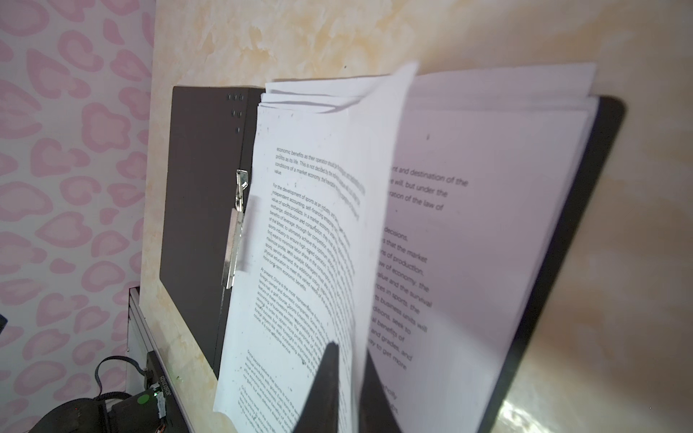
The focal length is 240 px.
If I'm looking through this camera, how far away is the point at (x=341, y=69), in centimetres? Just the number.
16.3
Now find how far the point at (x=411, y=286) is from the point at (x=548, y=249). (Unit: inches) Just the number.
2.4
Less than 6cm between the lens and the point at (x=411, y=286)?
Nope.
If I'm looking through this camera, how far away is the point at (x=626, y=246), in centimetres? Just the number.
8.3
